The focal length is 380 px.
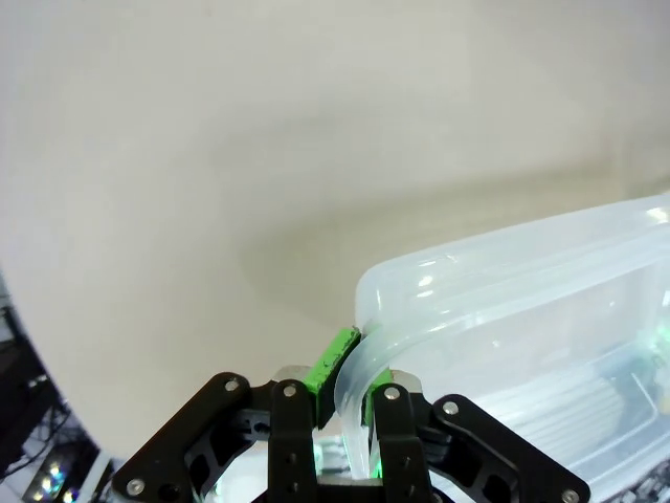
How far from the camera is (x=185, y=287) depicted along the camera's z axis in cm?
32.5

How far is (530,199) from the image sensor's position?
1.020ft

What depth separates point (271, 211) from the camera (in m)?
0.31

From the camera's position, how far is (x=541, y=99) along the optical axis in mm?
280

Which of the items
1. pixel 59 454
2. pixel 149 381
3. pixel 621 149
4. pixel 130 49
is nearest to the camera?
pixel 130 49

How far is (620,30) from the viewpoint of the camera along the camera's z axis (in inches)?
9.94

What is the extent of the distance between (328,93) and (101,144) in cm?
20.1

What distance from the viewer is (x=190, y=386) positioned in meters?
0.36

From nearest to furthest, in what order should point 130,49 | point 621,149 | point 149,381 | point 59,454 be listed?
point 130,49
point 621,149
point 149,381
point 59,454

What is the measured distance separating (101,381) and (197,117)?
308 millimetres

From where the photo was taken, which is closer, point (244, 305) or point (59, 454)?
point (244, 305)

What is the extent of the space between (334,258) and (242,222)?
8.3 cm

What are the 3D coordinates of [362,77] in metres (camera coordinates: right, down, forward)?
(0.022, -0.140, 0.273)

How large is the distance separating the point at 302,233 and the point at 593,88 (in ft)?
1.01

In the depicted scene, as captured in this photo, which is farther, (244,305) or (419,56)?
(244,305)

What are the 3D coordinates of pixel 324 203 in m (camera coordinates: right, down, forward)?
(-0.009, -0.043, 0.306)

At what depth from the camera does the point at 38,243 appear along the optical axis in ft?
1.00

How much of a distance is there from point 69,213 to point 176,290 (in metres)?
0.13

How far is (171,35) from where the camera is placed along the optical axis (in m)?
0.25

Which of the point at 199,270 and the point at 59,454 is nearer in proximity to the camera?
the point at 199,270

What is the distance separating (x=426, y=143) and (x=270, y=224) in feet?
0.47

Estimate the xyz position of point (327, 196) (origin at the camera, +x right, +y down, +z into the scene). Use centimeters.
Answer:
(-0.6, -4.9, 30.4)

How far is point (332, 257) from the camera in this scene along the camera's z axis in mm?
321
